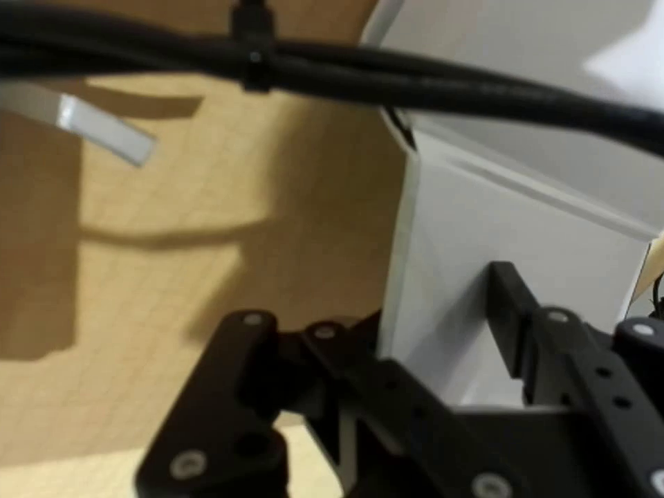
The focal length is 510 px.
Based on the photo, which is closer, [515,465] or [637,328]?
[515,465]

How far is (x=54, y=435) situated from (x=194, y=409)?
13.3 cm

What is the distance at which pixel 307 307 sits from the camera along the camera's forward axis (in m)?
0.217

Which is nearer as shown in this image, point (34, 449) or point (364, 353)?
point (364, 353)

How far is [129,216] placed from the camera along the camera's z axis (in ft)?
0.492

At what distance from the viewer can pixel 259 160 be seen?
15.8 cm

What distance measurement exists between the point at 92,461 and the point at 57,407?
0.045 metres

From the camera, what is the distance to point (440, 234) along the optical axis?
0.150 metres

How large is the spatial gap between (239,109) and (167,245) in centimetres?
5.0

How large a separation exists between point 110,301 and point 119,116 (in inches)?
2.54

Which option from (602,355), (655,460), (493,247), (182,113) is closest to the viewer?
(655,460)

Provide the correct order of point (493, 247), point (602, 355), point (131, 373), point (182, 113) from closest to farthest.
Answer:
point (602, 355) → point (182, 113) → point (493, 247) → point (131, 373)

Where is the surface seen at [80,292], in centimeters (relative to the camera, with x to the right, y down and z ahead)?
(-7.6, 1.3, 16.0)

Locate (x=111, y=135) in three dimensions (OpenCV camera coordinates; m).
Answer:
(-0.048, -0.025, 0.116)

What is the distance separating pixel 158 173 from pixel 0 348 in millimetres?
74

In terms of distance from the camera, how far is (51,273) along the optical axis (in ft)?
0.496

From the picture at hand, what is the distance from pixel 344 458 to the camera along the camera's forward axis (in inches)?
4.26

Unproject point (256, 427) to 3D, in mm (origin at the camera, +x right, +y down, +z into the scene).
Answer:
(-13, 32, 91)

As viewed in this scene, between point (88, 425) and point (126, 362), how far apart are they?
0.035 meters

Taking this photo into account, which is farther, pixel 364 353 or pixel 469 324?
pixel 469 324

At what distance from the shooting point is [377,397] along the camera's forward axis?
96mm

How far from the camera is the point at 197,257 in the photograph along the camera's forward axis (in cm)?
17.2

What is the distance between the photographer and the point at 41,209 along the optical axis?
138 mm
